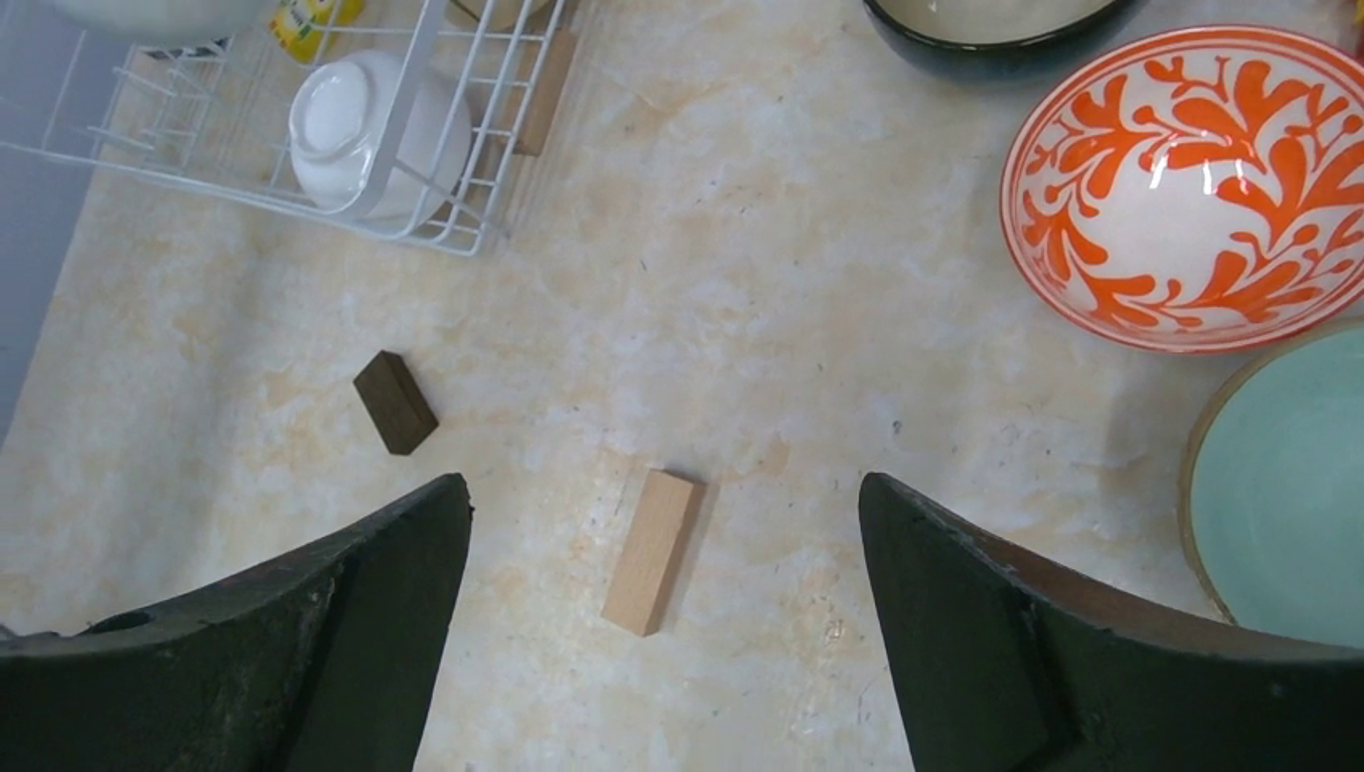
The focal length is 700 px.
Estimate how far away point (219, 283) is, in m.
0.518
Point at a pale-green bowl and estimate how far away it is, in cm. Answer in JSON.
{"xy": [1289, 484], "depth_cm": 23.4}
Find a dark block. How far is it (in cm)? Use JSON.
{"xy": [394, 404], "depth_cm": 41.1}
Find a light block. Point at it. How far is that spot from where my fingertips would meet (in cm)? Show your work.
Where the fingertips would meet: at (663, 487), depth ~ 14.9 cm
Light block: at (652, 552), depth ~ 32.8 cm
Ahead = object depth - fingertip depth = 32.8 - 14.9 = 17.9 cm
Right of the fingertips ~ -1.0 cm
Down from the fingertips ~ 5.6 cm
Straight-line distance = sqrt(ahead**2 + right**2 + down**2) = sqrt(17.9**2 + (-1.0)**2 + 5.6**2) = 18.8 cm
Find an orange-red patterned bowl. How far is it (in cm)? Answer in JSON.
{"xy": [1192, 184], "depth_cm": 26.4}
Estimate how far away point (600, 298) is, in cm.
38.2
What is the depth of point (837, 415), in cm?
31.9
